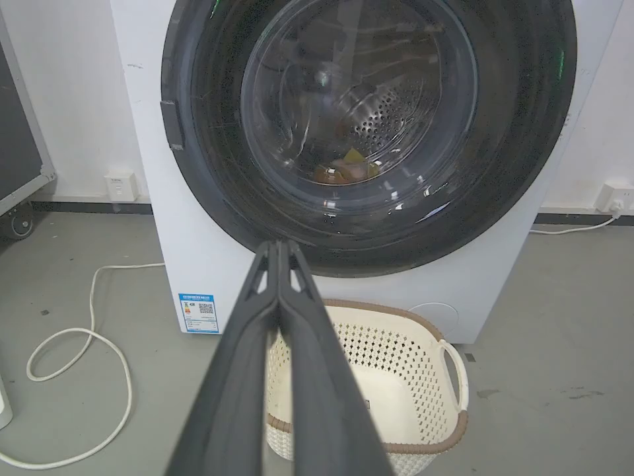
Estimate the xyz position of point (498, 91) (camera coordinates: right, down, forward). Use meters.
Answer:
(0.222, -0.179, 0.405)

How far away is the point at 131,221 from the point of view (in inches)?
42.87

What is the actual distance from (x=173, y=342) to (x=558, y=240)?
47.29 inches

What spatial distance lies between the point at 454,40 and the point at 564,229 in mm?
1047

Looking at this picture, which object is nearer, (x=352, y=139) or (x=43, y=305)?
(x=352, y=139)

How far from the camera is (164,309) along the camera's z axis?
2.488 ft

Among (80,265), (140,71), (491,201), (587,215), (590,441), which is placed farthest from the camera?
(587,215)

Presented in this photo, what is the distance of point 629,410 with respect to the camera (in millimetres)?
630

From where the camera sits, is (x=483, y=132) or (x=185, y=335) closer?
(x=483, y=132)

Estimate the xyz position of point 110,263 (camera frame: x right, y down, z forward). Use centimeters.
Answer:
(-61.1, 7.7, 89.7)

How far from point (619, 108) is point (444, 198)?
3.127 feet

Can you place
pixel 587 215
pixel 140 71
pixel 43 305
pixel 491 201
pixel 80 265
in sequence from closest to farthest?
pixel 140 71 < pixel 491 201 < pixel 43 305 < pixel 80 265 < pixel 587 215

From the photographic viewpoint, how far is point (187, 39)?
355 millimetres

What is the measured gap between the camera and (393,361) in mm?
640

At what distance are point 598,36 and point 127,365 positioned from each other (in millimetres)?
920

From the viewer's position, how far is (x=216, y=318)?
64.2 cm

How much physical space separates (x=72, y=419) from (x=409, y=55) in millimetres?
805

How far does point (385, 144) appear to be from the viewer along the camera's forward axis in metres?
0.495

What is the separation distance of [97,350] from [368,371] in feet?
1.889

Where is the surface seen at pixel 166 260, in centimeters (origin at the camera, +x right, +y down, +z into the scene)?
(-27.2, 4.1, 55.8)

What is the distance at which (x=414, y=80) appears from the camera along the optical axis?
1.454 ft

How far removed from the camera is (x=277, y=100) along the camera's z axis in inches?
17.67

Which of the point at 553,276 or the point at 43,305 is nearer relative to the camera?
the point at 43,305
